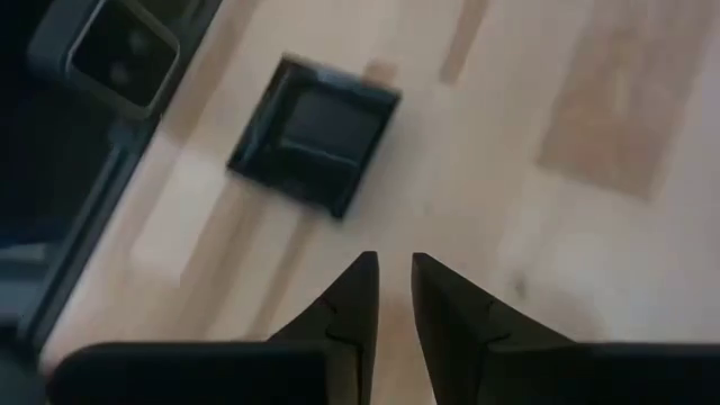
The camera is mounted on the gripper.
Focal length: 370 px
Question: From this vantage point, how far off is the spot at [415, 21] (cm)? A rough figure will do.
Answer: Approx. 18 centimeters

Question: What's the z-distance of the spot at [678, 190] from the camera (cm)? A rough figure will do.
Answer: Approx. 14 centimeters

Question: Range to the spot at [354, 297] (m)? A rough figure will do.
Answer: Approx. 0.07 meters

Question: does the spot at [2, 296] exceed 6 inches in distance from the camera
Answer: Yes

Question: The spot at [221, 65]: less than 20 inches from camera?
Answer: Yes

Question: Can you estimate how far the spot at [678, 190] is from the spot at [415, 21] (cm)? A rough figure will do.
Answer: Approx. 14 centimeters

